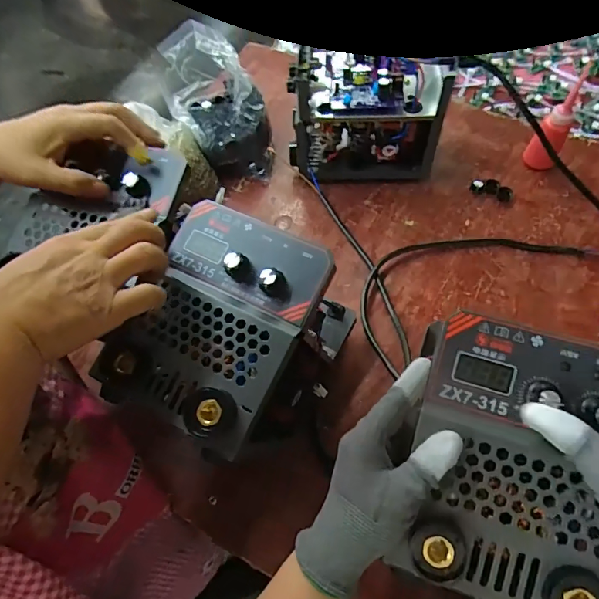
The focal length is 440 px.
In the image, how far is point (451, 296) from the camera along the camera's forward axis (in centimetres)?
62.2

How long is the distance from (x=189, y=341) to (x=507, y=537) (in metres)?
0.28

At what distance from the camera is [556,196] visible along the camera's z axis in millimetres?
699

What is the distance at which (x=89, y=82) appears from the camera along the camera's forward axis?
3.554 feet

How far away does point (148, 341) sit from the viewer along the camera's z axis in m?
0.38

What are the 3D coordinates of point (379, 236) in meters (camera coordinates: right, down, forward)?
(0.124, -0.097, 0.679)

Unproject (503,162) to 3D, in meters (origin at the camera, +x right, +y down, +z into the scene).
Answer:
(0.340, -0.228, 0.732)

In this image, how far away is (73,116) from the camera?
407 millimetres

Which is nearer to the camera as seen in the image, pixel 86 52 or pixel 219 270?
pixel 219 270

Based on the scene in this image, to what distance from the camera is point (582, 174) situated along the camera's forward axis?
2.345 ft

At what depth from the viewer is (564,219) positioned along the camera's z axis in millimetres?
674

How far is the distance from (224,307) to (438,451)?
201 millimetres

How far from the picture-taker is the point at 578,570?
0.29 metres

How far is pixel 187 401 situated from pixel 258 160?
0.51 meters

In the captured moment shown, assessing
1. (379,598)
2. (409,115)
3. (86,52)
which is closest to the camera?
(379,598)

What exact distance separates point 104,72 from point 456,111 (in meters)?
0.86

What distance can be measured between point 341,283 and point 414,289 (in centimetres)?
10.5

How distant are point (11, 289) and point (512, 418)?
35.9cm

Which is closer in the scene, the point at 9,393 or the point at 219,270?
the point at 9,393

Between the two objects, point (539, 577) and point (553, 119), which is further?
point (553, 119)

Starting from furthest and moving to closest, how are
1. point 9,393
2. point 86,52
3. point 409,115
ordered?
point 86,52, point 409,115, point 9,393

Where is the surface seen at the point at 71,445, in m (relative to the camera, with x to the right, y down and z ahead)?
(-0.207, 0.132, 0.398)

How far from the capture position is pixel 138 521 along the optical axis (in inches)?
19.28
